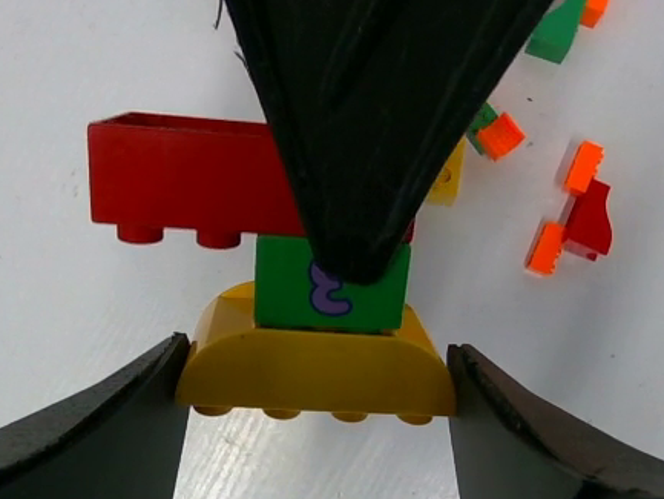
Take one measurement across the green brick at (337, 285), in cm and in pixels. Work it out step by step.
Real size ≈ 3.2 cm
Endpoints: (255, 280), (405, 290)
Apparent size = sqrt((405 - 255)^2 + (290 - 280)^2) = 150 px
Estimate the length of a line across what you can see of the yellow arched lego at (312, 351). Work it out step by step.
Real size ≈ 5.4 cm
Endpoints: (193, 346), (439, 358)
Apparent size = sqrt((439 - 193)^2 + (358 - 346)^2) = 246 px
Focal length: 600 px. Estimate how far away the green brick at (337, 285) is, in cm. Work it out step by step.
Distance from the camera = focal length * real size / apparent size = 600 * 3.2 / 150 = 12.8 cm
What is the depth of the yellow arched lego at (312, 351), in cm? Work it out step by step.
Distance from the camera = focal length * real size / apparent size = 600 * 5.4 / 246 = 13.2 cm
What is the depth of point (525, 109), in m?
0.30
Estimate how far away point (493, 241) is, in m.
0.29
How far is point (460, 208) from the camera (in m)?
0.29
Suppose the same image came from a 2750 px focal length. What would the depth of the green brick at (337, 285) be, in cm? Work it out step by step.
Distance from the camera = focal length * real size / apparent size = 2750 * 3.2 / 150 = 58.7 cm
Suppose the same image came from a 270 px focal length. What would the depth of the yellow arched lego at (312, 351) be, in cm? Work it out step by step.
Distance from the camera = focal length * real size / apparent size = 270 * 5.4 / 246 = 5.9 cm
